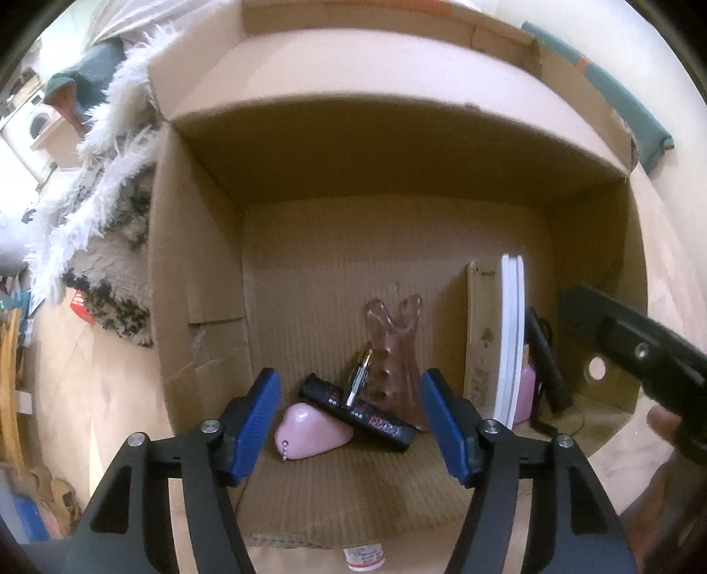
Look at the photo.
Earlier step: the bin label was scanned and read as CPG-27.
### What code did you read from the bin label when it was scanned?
The bin label read CPG-27.

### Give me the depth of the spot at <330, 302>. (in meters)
It's about 0.178 m away.

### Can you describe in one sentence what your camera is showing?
An open container holds a handful of small items, including a pink rounded object, a dark marker-like cylinder and a translucent forked object, with a gripper's blue-tipped fingers reaching in from below.

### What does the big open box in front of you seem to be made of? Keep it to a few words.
Brown corrugated cardboard

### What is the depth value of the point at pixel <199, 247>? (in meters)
I'd estimate 0.108 m.

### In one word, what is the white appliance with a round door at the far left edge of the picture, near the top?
Washer

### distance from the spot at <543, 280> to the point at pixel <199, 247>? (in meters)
0.253 m or so.

